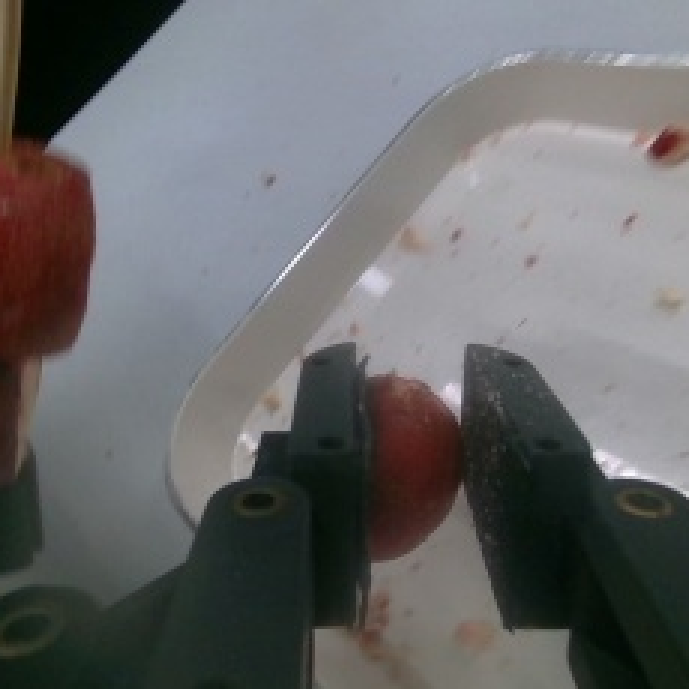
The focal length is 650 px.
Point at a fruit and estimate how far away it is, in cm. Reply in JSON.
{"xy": [411, 420], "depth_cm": 9.5}
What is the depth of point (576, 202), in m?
0.159
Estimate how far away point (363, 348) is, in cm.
17.1
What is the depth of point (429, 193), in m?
0.191
